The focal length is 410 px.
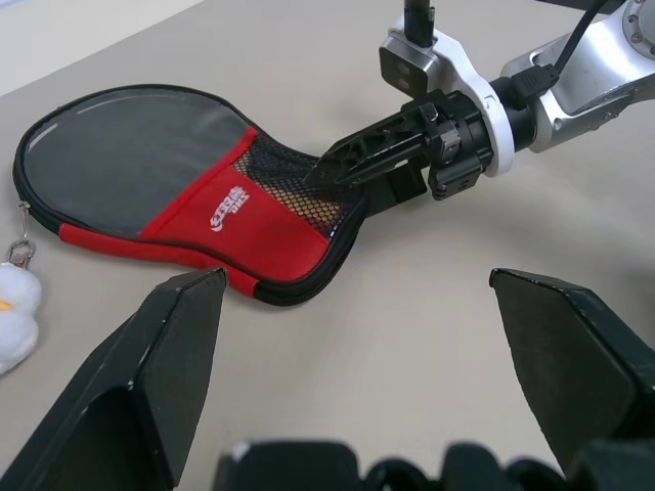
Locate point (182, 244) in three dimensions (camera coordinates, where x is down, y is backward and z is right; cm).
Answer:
(-0.1, -25.6, -9.2)

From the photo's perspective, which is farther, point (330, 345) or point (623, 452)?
point (330, 345)

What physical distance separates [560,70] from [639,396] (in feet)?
0.731

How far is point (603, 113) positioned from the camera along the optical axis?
0.768 feet

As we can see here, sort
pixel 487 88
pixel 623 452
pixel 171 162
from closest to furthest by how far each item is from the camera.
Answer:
pixel 623 452 < pixel 487 88 < pixel 171 162

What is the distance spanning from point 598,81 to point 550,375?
0.706 ft

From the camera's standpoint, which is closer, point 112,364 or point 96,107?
point 112,364

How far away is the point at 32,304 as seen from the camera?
0.224 m

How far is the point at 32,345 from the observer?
0.701ft

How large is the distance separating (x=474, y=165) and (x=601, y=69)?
3.43 inches

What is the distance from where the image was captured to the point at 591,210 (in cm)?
30.6

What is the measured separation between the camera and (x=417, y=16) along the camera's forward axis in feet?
0.756

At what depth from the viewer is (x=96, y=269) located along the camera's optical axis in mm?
256

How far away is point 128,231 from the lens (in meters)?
0.262

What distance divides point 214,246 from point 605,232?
0.278 metres

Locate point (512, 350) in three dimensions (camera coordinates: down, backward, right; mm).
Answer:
(24, -94, 43)

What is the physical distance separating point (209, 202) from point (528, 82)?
0.694 ft

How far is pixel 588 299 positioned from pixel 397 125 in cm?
16.8

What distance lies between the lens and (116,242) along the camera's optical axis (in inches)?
10.12

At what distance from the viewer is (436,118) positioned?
0.221 metres

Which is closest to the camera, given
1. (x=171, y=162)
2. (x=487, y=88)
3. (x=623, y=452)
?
(x=623, y=452)

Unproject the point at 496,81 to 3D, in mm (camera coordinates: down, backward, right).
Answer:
(-98, -236, 100)
